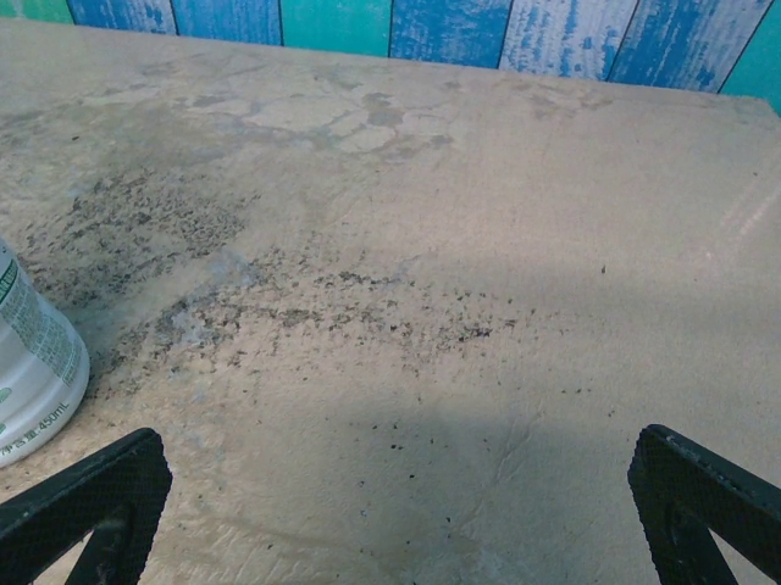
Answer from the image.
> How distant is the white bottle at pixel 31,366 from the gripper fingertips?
0.132 m
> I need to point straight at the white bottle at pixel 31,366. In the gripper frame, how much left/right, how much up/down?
left: 0.119 m, then down: 0.020 m
